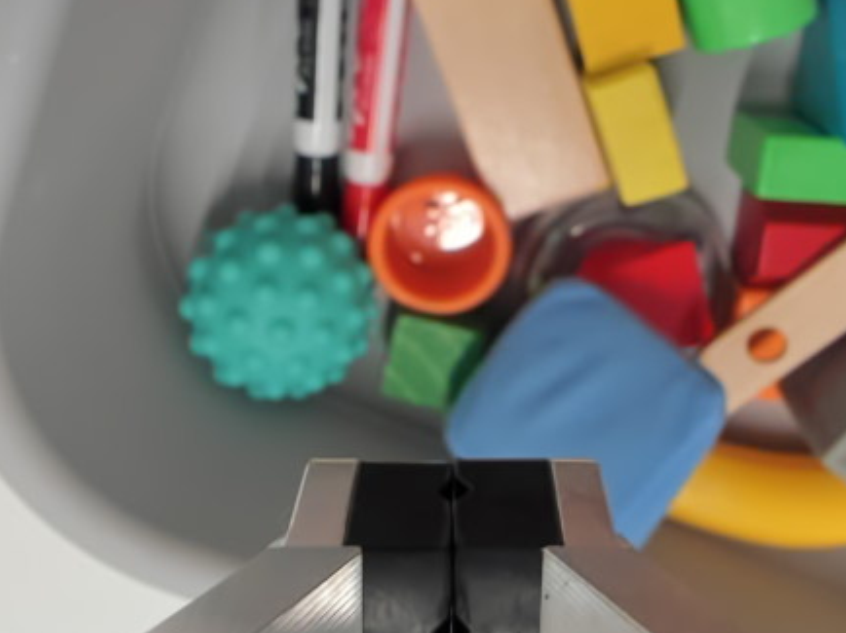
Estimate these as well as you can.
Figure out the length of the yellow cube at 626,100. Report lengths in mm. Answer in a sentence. It comes to about 45 mm.
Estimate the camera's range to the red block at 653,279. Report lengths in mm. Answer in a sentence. It's roughly 350 mm from the lens.
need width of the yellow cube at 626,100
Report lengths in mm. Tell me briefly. 24 mm or so.
